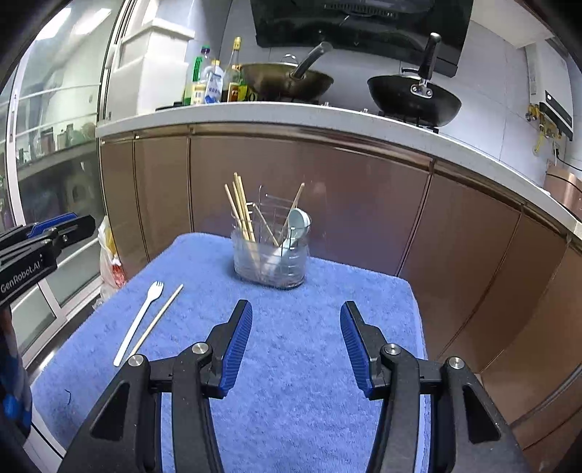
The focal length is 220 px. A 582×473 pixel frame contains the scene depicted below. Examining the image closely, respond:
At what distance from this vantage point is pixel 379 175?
41.2cm

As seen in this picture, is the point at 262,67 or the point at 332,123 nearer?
the point at 332,123

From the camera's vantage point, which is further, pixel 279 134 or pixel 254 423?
pixel 279 134

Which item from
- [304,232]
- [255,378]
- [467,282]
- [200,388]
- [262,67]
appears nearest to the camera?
[200,388]

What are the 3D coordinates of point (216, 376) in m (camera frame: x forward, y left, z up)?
(0.065, 0.028, -0.044)

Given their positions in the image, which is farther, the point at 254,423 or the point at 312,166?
the point at 312,166

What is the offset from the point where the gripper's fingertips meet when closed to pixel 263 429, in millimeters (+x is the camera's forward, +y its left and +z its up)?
(68, 40, -176)

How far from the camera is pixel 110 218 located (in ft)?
2.33

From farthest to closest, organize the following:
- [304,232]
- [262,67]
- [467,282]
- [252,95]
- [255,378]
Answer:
[252,95] > [262,67] > [467,282] > [304,232] > [255,378]

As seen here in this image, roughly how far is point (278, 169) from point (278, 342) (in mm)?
342

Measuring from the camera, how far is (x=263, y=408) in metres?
0.22

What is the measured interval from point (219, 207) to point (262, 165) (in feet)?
0.54

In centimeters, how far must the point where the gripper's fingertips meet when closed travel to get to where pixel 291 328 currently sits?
23.5

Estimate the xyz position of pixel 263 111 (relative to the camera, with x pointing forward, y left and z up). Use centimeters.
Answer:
(39.7, 6.8, 28.1)

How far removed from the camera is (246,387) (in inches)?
9.69

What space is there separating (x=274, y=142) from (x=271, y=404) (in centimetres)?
46.3

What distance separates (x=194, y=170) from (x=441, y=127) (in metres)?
0.98

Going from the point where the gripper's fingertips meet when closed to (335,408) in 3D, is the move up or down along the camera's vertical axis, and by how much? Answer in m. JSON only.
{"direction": "down", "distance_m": 0.168}

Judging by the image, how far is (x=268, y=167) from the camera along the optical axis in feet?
1.51

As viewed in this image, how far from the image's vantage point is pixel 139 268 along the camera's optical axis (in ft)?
2.59

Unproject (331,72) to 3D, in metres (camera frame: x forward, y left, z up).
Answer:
(0.751, -0.153, 0.763)

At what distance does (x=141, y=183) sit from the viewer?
0.58 meters

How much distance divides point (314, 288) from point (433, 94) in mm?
586

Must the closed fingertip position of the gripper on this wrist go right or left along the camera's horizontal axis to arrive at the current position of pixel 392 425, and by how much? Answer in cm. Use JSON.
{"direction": "right", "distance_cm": 2.5}

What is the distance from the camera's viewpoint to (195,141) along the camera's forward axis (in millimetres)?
471

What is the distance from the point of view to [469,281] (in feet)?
1.49

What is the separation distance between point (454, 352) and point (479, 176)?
0.58 metres
